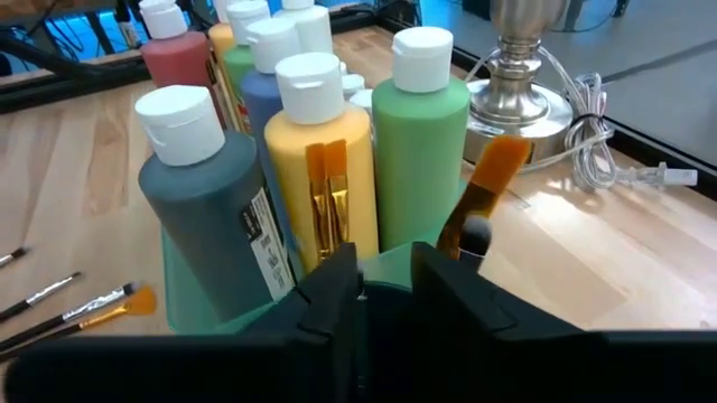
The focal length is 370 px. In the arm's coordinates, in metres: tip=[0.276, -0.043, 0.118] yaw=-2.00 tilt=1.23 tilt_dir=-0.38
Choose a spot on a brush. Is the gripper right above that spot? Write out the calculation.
Brush: pixel (20, 307)
Going straight down, the gripper lands at: (397, 309)
Error right in the image ≈ -0.281 m
Error up in the image ≈ 0.080 m
Image right, in the arm's axes = (cos(yaw), sin(yaw)) = (cos(-2.00), sin(-2.00)) = (-0.416, -0.909)
Image up, in the arm's axes = (-sin(yaw), cos(yaw)) = (0.909, -0.416)
Move = error right * image right + error up * image up = -0.281 * (-0.416, -0.909) + 0.080 * (0.909, -0.416) = (0.190, 0.222) m
Target = tip + move = (0.276, -0.043) + (0.190, 0.222) = (0.466, 0.179) m
Length of the move = sqrt(0.190^2 + 0.222^2) = 0.292 m
Lined up (within 0.02 m)? 0.292 >= 0.02, so no
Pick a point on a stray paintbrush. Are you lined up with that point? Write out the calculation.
Stray paintbrush: pixel (20, 251)
Going straight down, the gripper lands at: (397, 309)
Error right in the image ≈ -0.323 m
Error up in the image ≈ 0.137 m
Image right, in the arm's axes = (cos(yaw), sin(yaw)) = (cos(-2.00), sin(-2.00)) = (-0.416, -0.909)
Image up, in the arm's axes = (-sin(yaw), cos(yaw)) = (0.909, -0.416)
Move = error right * image right + error up * image up = -0.323 * (-0.416, -0.909) + 0.137 * (0.909, -0.416) = (0.259, 0.237) m
Target = tip + move = (0.276, -0.043) + (0.259, 0.237) = (0.535, 0.194) m
Length of the move = sqrt(0.259^2 + 0.237^2) = 0.351 m
Lined up (within 0.02 m)? 0.351 >= 0.02, so no
